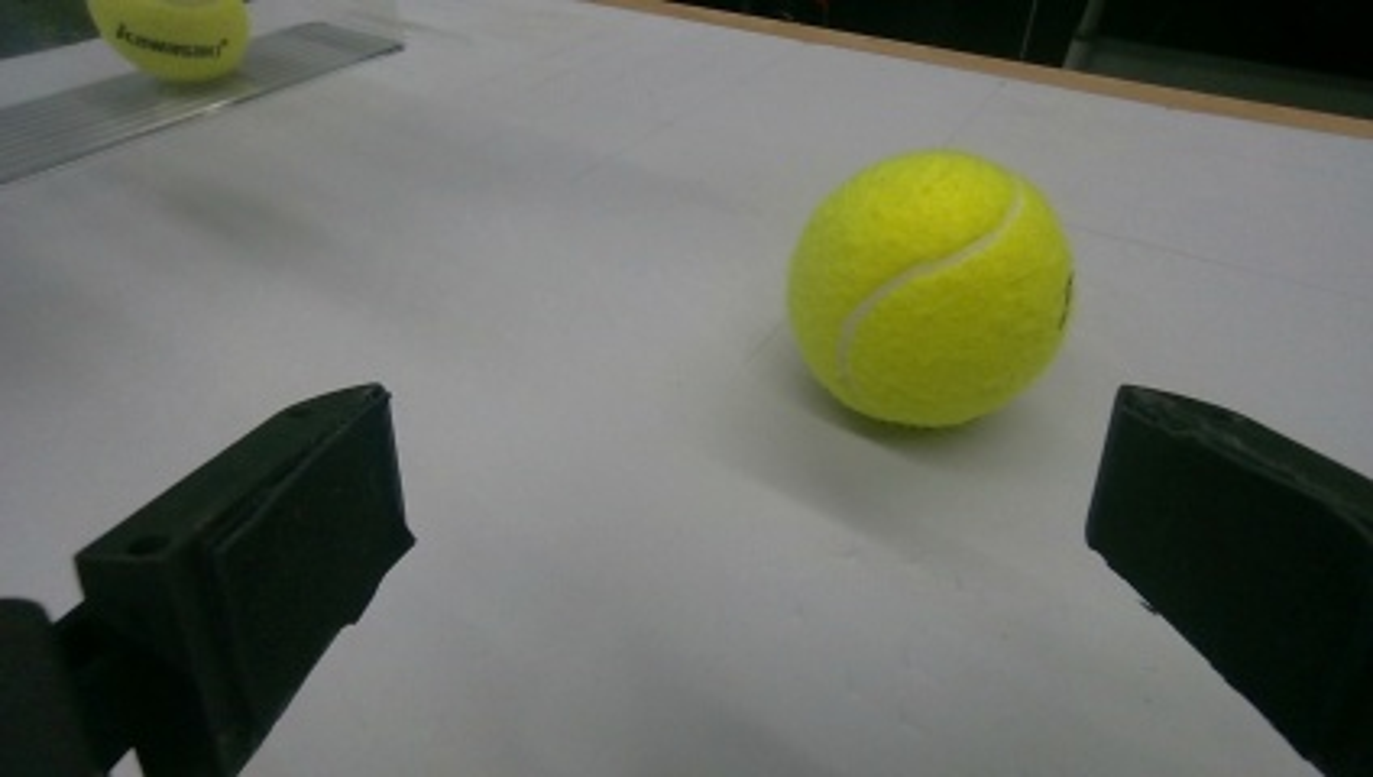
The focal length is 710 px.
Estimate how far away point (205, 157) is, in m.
0.311
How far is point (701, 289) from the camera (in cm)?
23.2
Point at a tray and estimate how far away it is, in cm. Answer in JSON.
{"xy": [195, 89], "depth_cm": 36.8}
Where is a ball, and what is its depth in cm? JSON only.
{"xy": [927, 289], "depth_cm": 14.3}
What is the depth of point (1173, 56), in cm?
120.0
